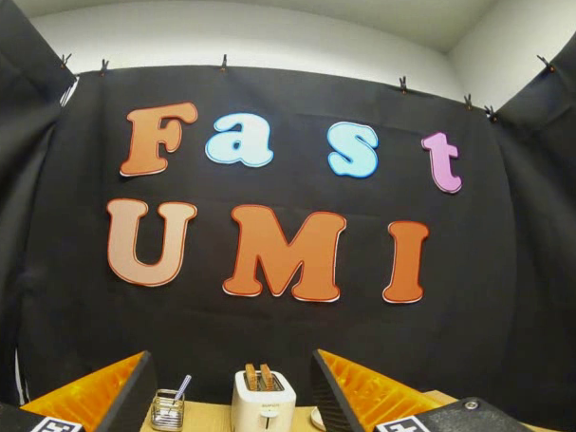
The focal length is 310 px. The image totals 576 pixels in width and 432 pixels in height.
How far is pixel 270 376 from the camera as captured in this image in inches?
23.44

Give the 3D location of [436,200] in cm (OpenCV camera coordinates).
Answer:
(52.8, -6.4, 100.8)

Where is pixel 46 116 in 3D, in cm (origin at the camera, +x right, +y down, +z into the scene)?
(-83.2, -42.6, 80.6)

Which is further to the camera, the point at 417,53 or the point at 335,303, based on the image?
the point at 417,53

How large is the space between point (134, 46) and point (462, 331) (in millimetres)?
2451

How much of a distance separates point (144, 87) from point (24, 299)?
957 millimetres

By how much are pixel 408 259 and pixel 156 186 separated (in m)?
0.808

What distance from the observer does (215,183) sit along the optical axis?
0.877m

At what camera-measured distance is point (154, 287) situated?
0.767 m

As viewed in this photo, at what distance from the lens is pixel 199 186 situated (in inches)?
34.18

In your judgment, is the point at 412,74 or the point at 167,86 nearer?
the point at 167,86

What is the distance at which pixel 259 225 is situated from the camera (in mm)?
843

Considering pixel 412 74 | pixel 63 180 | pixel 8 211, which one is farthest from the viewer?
pixel 412 74

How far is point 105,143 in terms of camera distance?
2.904 feet

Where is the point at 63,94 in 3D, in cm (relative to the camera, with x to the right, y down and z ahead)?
(-85.4, -57.1, 89.8)

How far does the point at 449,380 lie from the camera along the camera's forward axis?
840 millimetres

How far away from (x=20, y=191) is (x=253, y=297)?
0.811 meters

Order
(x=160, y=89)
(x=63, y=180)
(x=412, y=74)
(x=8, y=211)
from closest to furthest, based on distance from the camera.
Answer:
(x=8, y=211)
(x=63, y=180)
(x=160, y=89)
(x=412, y=74)

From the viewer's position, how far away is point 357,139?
101.6cm

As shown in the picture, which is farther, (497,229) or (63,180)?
(497,229)

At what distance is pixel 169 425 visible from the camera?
0.472 m

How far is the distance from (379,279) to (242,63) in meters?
1.090

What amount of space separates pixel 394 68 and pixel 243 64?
1389mm
